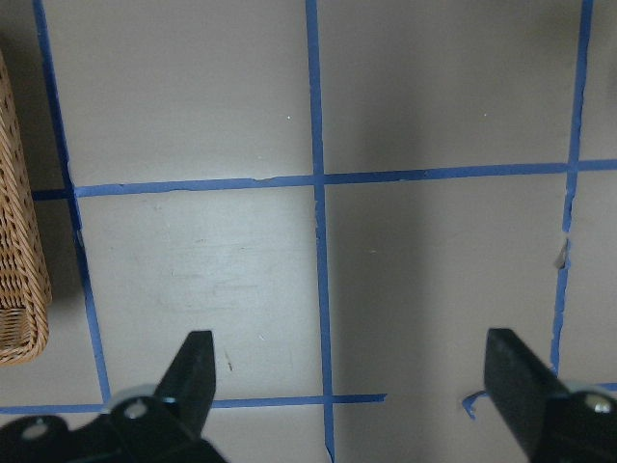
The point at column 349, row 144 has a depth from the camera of 42.2 cm.
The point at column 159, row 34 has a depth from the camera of 40.0 cm.
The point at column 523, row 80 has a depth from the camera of 40.7 cm.
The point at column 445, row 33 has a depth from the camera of 39.8 cm.
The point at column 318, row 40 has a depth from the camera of 40.1 cm.
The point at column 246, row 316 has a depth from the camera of 46.6 cm.
